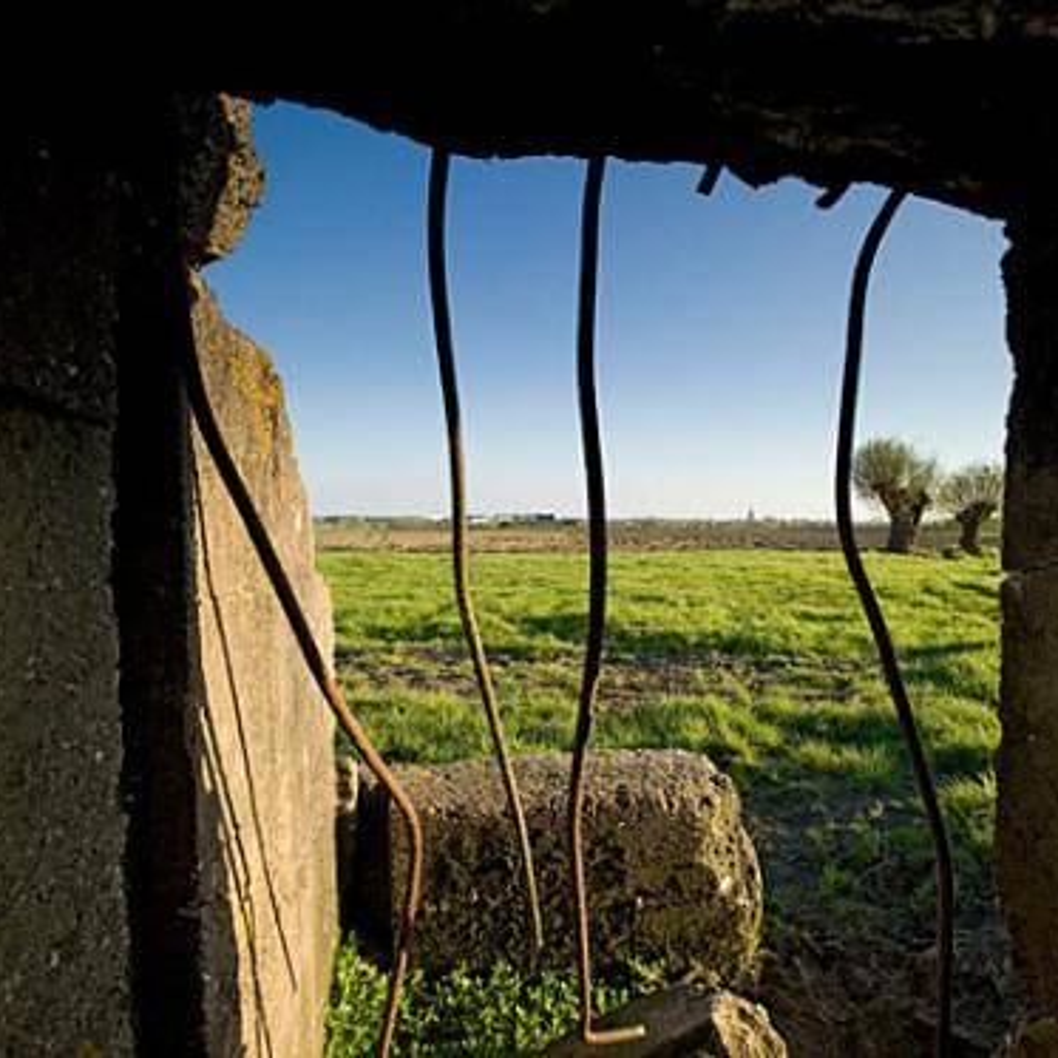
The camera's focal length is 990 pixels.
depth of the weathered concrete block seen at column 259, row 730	120.4 centimetres.
